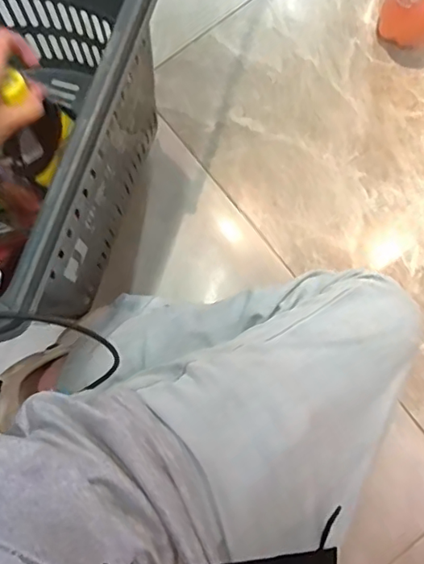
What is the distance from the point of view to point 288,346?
0.520 meters

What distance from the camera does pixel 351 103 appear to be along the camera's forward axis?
2.820ft

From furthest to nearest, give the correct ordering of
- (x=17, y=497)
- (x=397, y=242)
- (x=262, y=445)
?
(x=397, y=242) → (x=262, y=445) → (x=17, y=497)

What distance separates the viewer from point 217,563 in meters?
0.372

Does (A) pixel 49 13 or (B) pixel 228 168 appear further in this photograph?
(B) pixel 228 168

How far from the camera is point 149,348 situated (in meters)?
0.603

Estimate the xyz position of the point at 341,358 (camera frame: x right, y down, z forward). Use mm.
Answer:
(126, 74, 520)

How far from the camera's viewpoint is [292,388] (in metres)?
0.481

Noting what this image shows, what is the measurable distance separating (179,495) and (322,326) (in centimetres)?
23.2

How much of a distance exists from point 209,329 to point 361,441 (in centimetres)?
19.5

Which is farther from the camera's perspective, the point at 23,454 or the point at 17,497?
the point at 23,454

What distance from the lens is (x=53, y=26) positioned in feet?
2.455

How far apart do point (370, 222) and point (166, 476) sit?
568 millimetres

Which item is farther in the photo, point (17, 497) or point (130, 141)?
point (130, 141)

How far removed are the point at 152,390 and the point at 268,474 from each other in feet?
0.394

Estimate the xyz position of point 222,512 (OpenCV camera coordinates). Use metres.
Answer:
(0.008, 0.175, 0.406)

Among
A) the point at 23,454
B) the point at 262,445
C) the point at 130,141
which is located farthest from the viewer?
the point at 130,141

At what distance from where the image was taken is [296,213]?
0.831m

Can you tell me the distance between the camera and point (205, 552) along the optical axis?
372mm

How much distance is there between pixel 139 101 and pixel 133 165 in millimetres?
98

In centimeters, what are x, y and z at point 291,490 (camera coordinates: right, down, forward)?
(6.6, 17.3, 44.5)

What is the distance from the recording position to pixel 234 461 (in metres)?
0.430

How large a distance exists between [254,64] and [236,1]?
12.1cm
